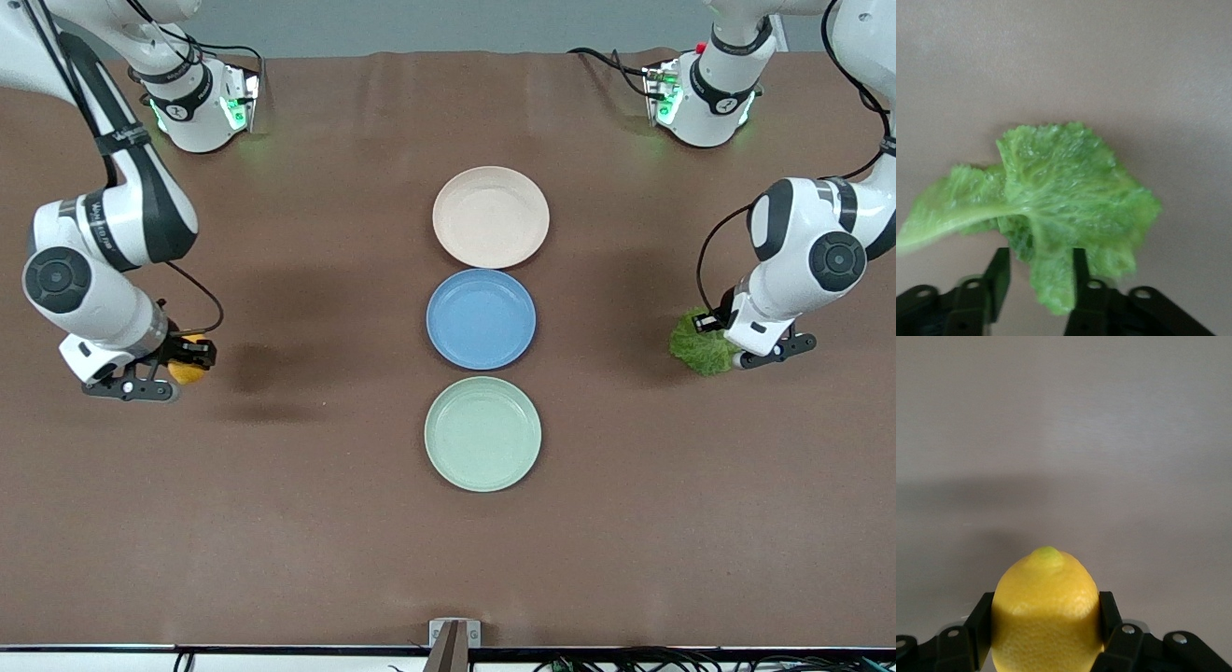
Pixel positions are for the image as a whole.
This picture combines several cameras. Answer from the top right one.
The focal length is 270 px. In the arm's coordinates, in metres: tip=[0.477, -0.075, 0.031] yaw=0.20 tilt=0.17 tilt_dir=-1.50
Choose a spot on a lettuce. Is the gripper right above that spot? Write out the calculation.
Lettuce: at (1062, 202)
Going straight down, the gripper lands at: (1040, 267)
Error right in the image ≈ 0.015 m
Error up in the image ≈ 0.042 m
Image right, in the arm's axes = (cos(yaw), sin(yaw)) = (cos(0.20), sin(0.20)) = (0.980, 0.199)
Image up, in the arm's axes = (-sin(yaw), cos(yaw)) = (-0.199, 0.980)
Move = error right × image right + error up × image up = 0.015 × (0.980, 0.199) + 0.042 × (-0.199, 0.980) = (0.006, 0.044) m
Goal = tip + move = (0.477, -0.075) + (0.006, 0.044) = (0.483, -0.031) m
Distance to move = √(0.006² + 0.044²) = 0.044 m
Lined up (within 0.02 m)? 0.044 ≥ 0.02, so no
